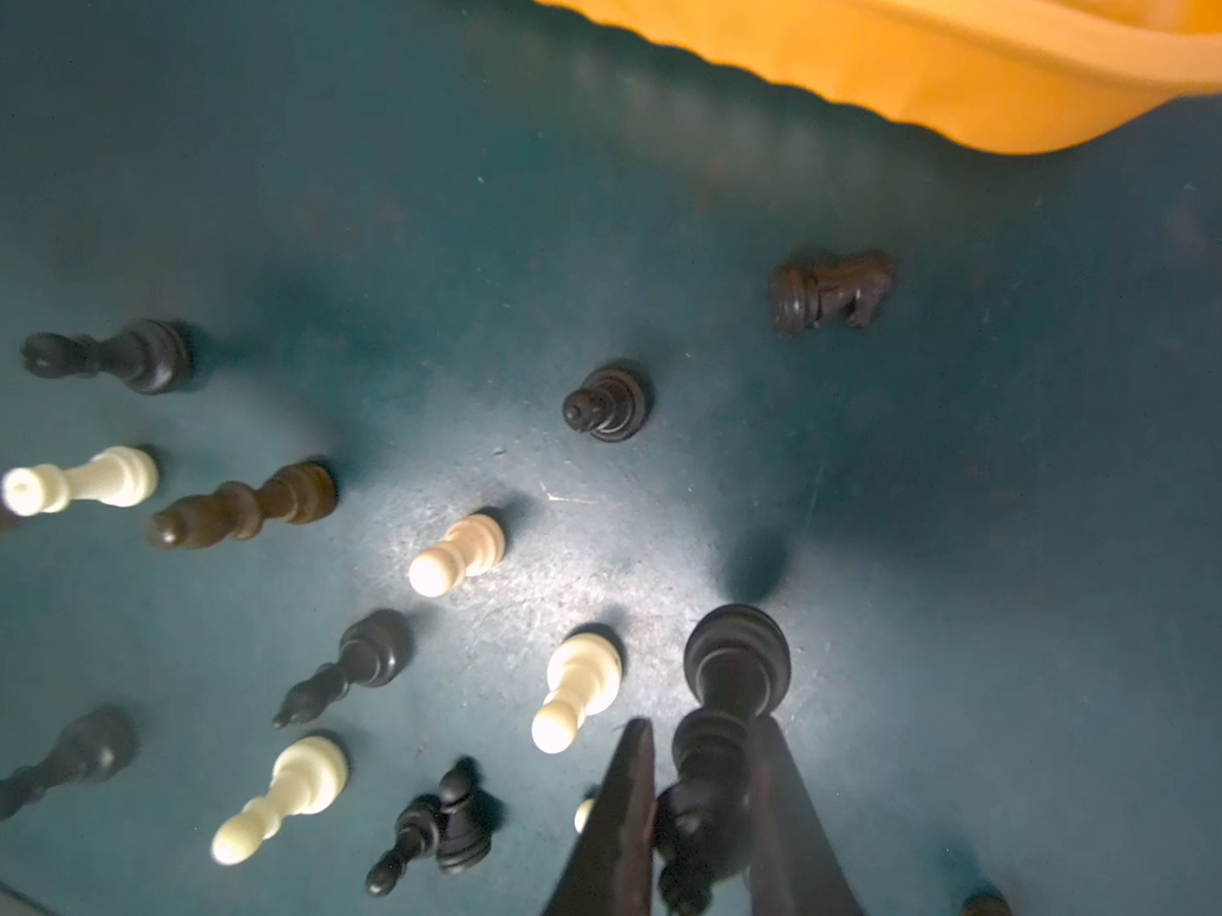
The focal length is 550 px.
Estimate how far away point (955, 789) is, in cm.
16.1
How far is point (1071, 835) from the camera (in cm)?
15.9
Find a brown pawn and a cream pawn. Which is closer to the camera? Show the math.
Brown pawn: at (202, 520), depth ≈ 13.5 cm
Cream pawn: at (585, 663), depth ≈ 15.8 cm
Compare the depths: 13.5 < 15.8
Answer: brown pawn
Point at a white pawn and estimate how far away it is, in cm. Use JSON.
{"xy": [311, 766], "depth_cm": 17.2}
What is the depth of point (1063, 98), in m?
0.100
